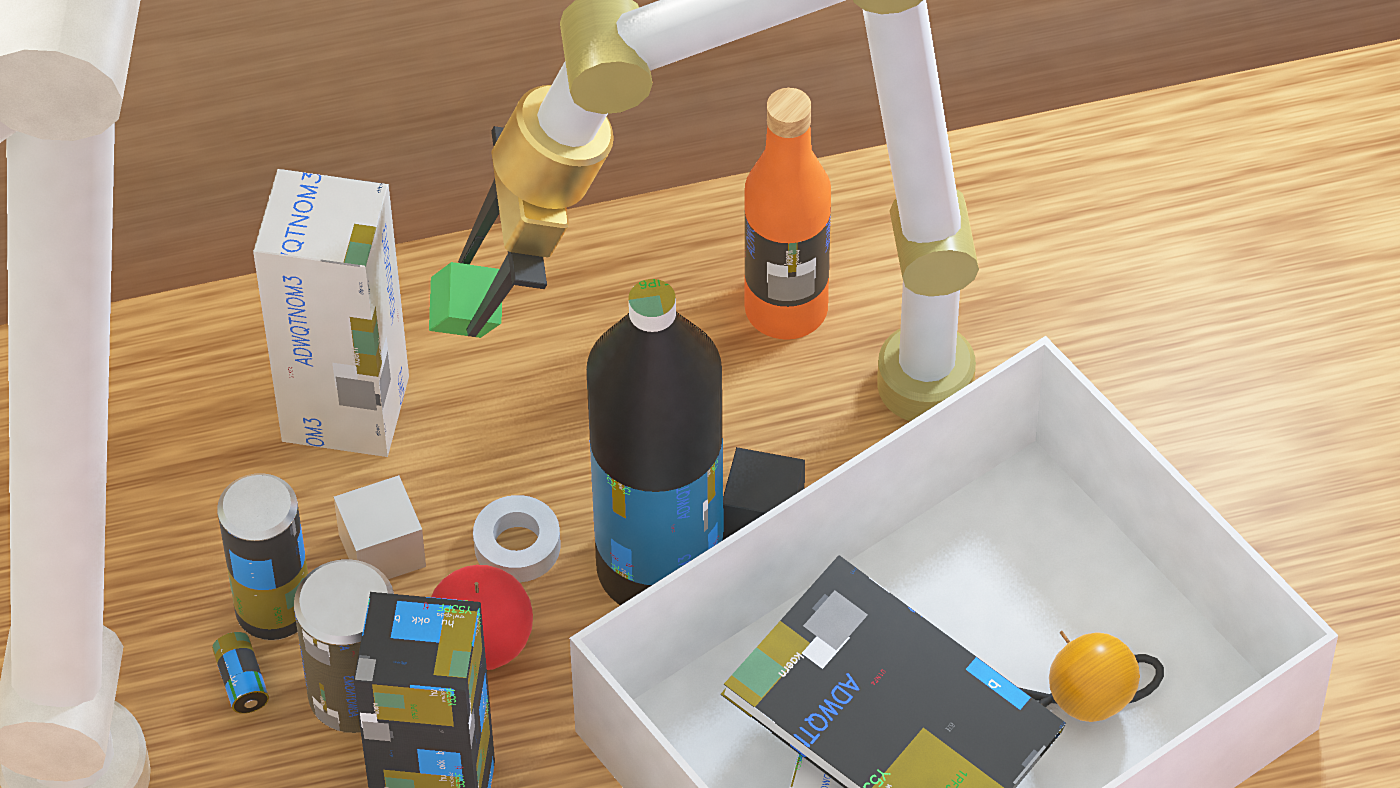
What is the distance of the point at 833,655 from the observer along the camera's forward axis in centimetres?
295.1

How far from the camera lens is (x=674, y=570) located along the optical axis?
9.940 feet

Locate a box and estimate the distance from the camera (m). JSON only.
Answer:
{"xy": [332, 311], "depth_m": 3.016}

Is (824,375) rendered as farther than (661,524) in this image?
Yes

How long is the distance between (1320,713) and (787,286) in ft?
1.579

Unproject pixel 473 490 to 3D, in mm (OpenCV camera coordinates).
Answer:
(-158, 67, 3136)

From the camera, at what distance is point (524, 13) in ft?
10.519

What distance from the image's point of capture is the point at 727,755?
3.009m

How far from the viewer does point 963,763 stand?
2924 millimetres

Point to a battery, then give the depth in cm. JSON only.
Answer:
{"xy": [240, 672], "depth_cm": 302.3}

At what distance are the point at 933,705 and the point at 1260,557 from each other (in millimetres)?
237

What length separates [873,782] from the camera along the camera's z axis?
2.908 metres

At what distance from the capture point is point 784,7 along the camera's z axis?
279.0 cm

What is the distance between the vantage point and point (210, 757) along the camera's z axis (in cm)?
301.5

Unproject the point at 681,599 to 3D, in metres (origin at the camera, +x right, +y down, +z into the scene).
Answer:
(-0.012, 0.136, 2.977)

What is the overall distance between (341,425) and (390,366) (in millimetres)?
57

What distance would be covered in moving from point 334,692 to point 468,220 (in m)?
0.528

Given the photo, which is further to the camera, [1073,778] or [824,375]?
[824,375]

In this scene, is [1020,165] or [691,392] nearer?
[691,392]
